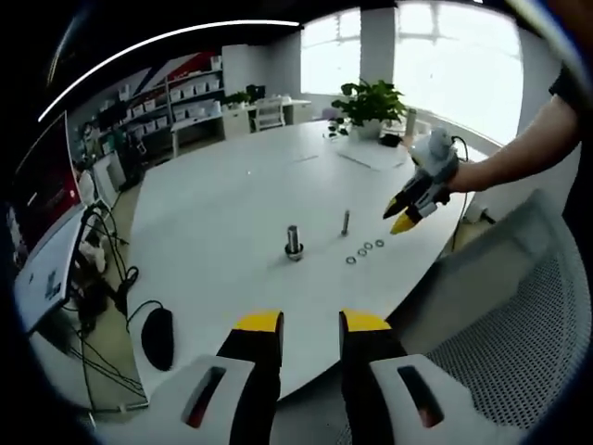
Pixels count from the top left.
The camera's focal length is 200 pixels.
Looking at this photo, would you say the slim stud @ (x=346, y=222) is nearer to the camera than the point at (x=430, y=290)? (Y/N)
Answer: N
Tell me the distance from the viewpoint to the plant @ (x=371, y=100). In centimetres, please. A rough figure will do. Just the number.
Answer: 85
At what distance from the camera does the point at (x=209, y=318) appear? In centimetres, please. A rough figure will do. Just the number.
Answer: 27
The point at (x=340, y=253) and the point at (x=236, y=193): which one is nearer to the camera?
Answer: point at (x=340, y=253)
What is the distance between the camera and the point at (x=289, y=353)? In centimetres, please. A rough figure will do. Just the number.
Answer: 23
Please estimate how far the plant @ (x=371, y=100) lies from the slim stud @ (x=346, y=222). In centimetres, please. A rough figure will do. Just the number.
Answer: 84
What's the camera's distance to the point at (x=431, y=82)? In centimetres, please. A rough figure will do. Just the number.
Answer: 168
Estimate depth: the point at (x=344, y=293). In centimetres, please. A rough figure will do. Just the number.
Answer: 31
